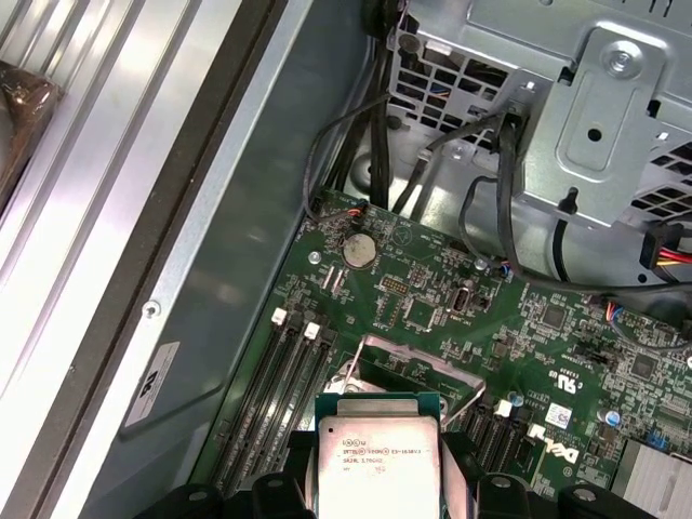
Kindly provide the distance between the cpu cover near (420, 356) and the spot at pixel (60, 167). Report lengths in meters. 0.277 meters
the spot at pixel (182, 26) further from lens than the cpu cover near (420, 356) Yes
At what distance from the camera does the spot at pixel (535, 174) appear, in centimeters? 18.1 centimeters
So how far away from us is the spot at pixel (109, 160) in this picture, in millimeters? 296 millimeters
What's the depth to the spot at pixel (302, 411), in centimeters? 25.2 centimeters
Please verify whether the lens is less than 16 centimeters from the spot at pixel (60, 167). No
